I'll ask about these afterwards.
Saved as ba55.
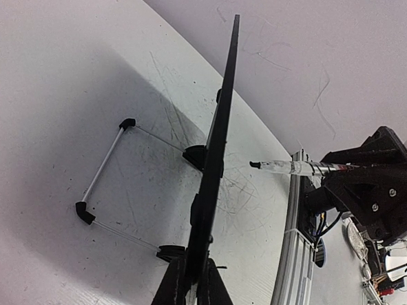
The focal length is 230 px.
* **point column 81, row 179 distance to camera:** 23.2 centimetres.
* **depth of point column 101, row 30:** 37.0 centimetres.
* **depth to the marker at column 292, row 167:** 15.6 centimetres.
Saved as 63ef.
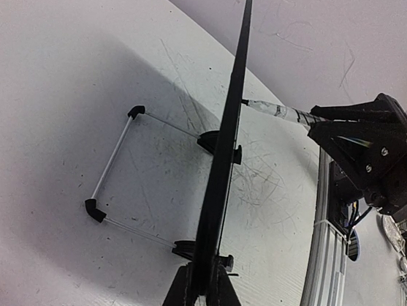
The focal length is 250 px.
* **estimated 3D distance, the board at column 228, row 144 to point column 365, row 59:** 59.0 centimetres.
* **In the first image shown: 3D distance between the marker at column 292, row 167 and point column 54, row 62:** 32.8 centimetres.
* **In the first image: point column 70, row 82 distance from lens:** 27.7 centimetres.
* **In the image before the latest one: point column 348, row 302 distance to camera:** 49.9 centimetres.
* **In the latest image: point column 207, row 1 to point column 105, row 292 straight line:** 63.6 centimetres.
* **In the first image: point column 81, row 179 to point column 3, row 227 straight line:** 10.3 centimetres.
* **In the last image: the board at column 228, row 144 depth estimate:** 8.4 centimetres.
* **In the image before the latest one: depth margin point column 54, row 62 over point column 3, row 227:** 12.0 centimetres.
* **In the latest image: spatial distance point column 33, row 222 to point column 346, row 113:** 28.8 centimetres.
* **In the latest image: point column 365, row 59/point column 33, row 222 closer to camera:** Point column 33, row 222.
